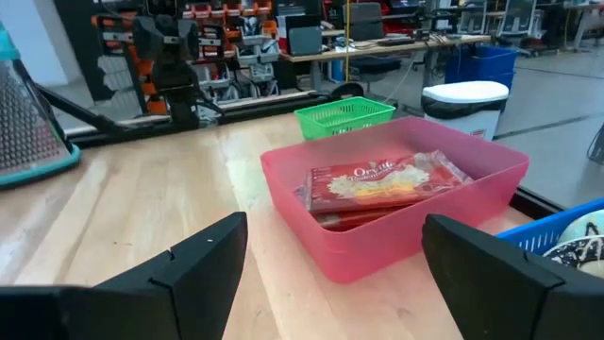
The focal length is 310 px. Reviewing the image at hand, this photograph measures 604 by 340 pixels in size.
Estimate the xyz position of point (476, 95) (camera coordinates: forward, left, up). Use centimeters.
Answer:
(159.4, -90.8, 40.3)

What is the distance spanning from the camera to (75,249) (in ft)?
1.14

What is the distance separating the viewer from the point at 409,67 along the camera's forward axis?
3.54 meters

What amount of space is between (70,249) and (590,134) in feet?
11.25

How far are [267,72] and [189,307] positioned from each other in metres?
2.36

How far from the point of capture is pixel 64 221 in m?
0.40

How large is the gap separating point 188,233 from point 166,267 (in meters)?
0.32

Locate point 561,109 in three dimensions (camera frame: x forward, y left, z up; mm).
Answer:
(3087, -2630, 648)

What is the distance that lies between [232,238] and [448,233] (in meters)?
0.06

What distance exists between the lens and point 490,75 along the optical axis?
9.065 feet

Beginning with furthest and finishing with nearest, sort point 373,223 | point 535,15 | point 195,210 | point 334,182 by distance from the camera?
point 535,15 > point 195,210 > point 334,182 > point 373,223

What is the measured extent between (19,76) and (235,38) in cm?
188.3

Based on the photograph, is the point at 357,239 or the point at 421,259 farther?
the point at 421,259

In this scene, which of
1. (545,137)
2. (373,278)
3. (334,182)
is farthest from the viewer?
(545,137)

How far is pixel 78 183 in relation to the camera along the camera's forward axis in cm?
49.5

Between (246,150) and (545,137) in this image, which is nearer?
(246,150)

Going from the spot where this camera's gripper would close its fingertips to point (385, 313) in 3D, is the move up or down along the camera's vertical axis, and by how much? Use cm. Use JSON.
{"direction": "down", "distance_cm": 9.6}

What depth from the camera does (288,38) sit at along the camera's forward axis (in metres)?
2.16

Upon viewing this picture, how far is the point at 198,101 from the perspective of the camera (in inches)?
27.65

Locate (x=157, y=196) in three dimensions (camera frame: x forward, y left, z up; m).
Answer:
(0.440, 0.211, -0.035)

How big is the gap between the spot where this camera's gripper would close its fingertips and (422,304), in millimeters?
190

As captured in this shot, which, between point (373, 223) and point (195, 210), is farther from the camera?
point (195, 210)

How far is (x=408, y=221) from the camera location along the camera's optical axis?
267mm

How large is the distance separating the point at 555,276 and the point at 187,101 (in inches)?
27.78

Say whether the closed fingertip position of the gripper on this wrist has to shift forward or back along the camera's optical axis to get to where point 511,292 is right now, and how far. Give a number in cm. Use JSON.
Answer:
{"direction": "back", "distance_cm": 4.3}

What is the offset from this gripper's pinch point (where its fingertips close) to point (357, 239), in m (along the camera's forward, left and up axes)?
(0.138, -0.033, -0.036)

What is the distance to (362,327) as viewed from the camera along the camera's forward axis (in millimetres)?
238
